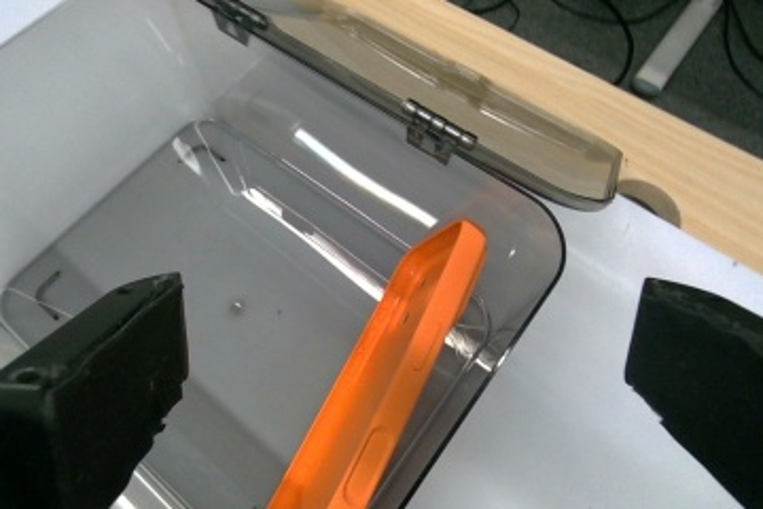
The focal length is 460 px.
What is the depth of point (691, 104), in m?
1.235
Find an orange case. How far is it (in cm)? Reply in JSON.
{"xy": [439, 281], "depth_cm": 16.9}
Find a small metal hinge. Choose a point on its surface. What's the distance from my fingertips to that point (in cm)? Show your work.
Where the fingertips would meet: pixel (396, 281), depth ≈ 11.2 cm
Small metal hinge: pixel (437, 136), depth ≈ 16.7 cm
Forward = object depth − fingertip depth = 16.7 − 11.2 = 5.5 cm
Right of the fingertips ≈ 1.9 cm
Down from the fingertips ≈ -4.9 cm
Total distance = √(forward² + right² + down²) = √(5.5² + 1.9² + (-4.9)²) = 7.6 cm
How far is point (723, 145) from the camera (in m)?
0.307
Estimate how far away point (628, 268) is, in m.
0.249
